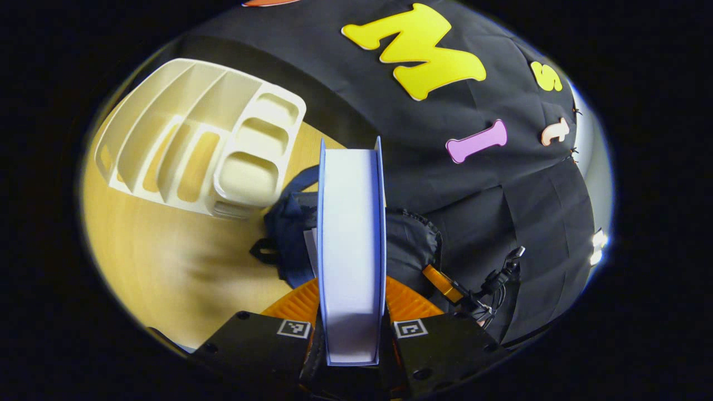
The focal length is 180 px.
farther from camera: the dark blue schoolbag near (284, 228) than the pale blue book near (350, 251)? Yes.
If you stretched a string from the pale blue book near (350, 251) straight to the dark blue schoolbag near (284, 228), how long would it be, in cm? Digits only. 28
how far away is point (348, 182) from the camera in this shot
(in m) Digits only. 0.12
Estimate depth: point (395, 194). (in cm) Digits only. 75
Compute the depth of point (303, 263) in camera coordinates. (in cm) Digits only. 36
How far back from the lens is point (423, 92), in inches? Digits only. 15
